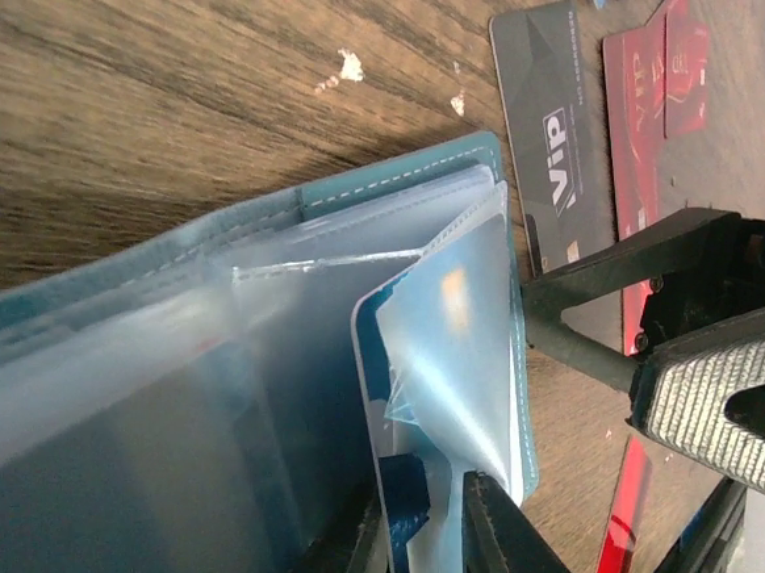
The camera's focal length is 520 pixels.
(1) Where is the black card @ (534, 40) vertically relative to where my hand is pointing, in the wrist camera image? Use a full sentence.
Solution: In the gripper's frame, the black card @ (534, 40) sits relative to its pointing line, up or down, at 82 millimeters up.
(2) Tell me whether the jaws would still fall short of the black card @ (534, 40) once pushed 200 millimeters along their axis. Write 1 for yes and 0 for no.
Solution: 0
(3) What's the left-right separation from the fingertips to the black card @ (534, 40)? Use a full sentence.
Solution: The side offset from the fingertips to the black card @ (534, 40) works out to 29 millimeters to the right.
